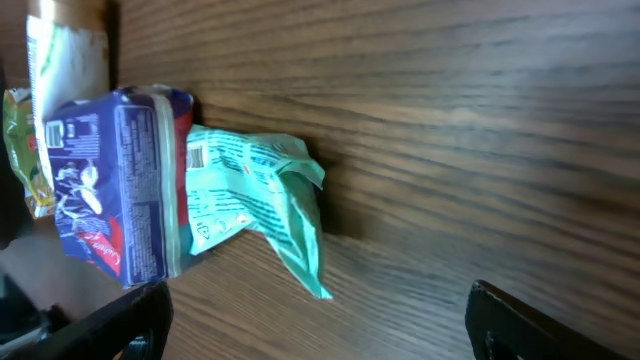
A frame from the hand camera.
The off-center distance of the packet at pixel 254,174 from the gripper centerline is 1 in to the left.
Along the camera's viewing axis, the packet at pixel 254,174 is 6 in out.
